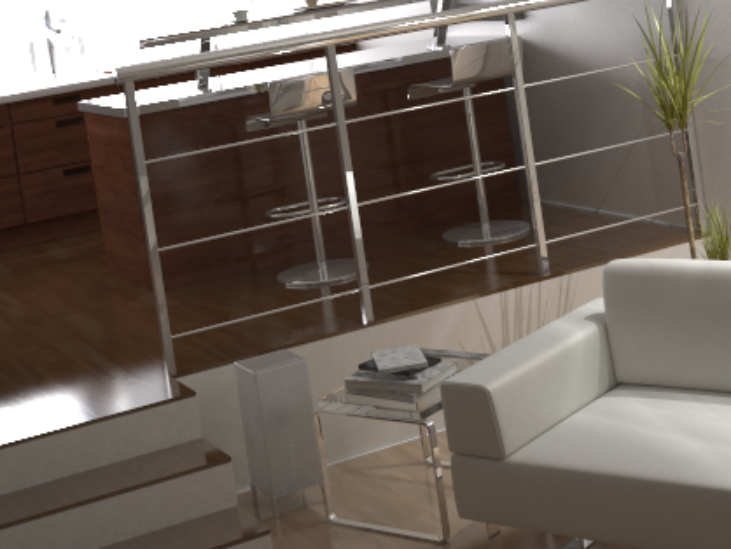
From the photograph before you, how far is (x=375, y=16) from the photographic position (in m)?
8.37

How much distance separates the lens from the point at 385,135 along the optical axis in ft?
22.8

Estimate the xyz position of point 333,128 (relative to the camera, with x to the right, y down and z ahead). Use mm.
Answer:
(-144, -646, 6816)

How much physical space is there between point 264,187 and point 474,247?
0.95 metres

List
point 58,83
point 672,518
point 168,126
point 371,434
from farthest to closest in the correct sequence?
1. point 58,83
2. point 168,126
3. point 371,434
4. point 672,518

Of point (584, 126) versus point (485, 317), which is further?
point (584, 126)

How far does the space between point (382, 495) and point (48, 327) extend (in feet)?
5.57

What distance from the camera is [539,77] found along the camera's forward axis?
23.1 ft

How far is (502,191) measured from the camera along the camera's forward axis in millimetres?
7254

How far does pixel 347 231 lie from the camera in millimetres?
6919

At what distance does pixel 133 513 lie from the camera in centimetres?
474

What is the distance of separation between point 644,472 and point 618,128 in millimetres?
2800

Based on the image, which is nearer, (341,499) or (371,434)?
(341,499)

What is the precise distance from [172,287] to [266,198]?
0.56 m

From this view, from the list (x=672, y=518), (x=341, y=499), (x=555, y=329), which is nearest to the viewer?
(x=672, y=518)

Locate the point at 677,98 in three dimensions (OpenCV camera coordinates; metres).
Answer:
(1.07, -0.60, 5.28)

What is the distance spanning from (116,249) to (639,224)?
2295 mm

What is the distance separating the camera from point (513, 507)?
4306mm

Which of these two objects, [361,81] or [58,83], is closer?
[361,81]

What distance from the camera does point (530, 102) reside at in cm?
716

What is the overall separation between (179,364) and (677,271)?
5.82 feet

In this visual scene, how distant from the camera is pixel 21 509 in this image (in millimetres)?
4656

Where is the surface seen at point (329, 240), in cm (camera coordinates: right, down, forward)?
(-16, -16, 688)
